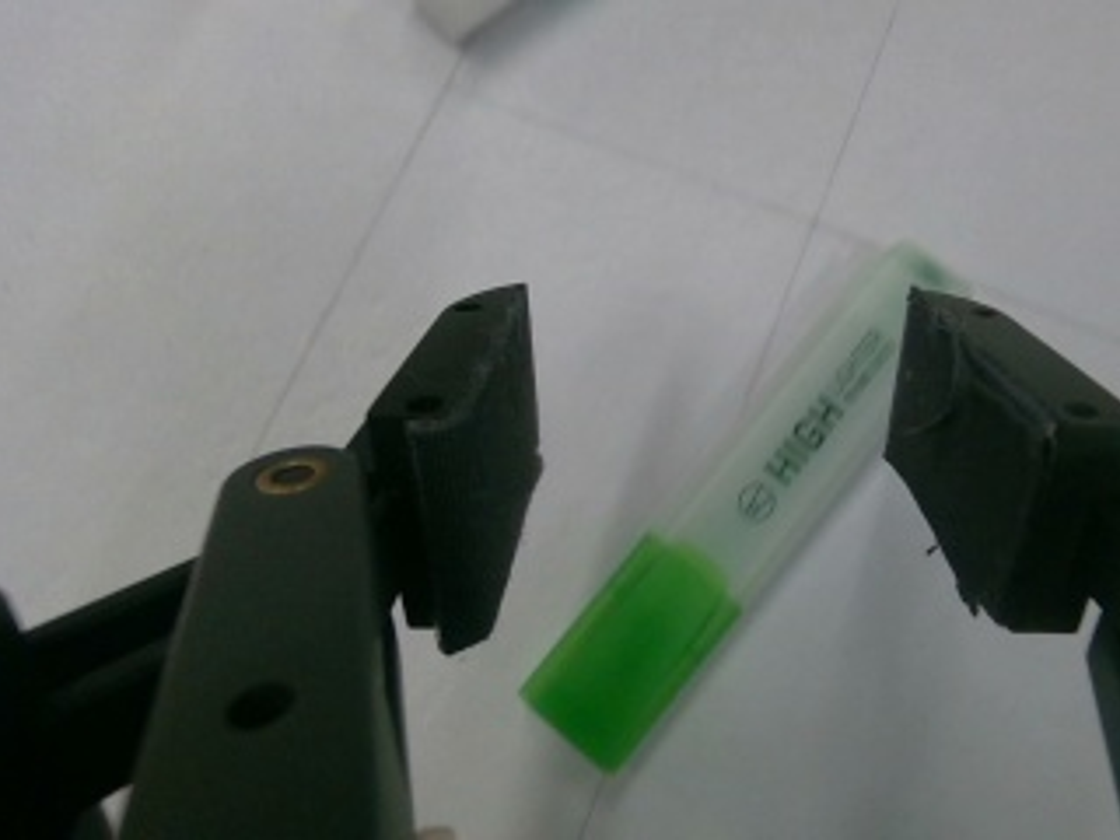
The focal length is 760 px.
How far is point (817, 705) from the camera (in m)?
0.151
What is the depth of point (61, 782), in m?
0.065
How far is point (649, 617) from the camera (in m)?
0.143
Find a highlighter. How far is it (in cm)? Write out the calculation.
Position in the image: (705, 561)
Edges: (564, 734), (943, 270)
Size in pixels = sqrt((943 - 564)**2 + (734 - 270)**2) = 599 px
Real size ~ 11.8 cm
Depth = focal length * real size / size in pixels = 760 * 11.8 / 599 = 15.0 cm
